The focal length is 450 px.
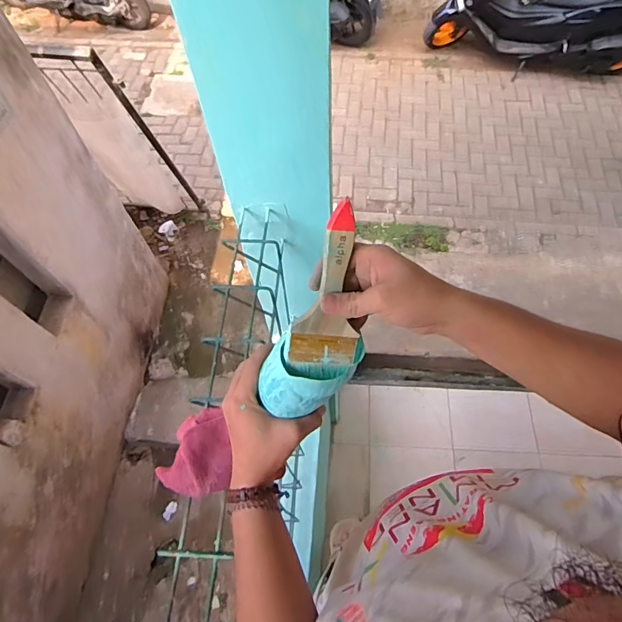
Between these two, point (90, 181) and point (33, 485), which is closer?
point (33, 485)

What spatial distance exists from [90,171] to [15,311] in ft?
2.439

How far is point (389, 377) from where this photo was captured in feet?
8.375

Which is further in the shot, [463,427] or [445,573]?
[463,427]

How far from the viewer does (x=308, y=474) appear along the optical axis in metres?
1.586

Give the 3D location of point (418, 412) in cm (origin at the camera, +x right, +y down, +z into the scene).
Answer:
(56.4, 53.3, 232.4)

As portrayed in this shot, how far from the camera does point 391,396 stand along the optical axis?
7.711 ft

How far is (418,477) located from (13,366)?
179.6 cm

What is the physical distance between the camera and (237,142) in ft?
2.378

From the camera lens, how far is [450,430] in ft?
7.467

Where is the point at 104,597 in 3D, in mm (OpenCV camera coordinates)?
(-982, 1368, 2221)

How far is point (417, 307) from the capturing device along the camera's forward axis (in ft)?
1.210

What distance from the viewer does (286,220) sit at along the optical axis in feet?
2.917

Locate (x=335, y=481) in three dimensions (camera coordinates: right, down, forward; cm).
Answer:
(12.1, 82.1, 217.3)

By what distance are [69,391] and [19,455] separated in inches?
14.08

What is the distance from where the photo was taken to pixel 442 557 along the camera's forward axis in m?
0.295

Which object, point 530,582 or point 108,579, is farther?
point 108,579

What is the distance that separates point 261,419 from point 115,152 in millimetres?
2430

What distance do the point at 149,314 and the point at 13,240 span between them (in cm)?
112.0

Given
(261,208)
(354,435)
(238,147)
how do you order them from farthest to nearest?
(354,435)
(261,208)
(238,147)

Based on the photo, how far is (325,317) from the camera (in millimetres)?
395

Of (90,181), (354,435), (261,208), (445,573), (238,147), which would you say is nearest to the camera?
(445,573)

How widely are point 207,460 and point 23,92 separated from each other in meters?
1.665
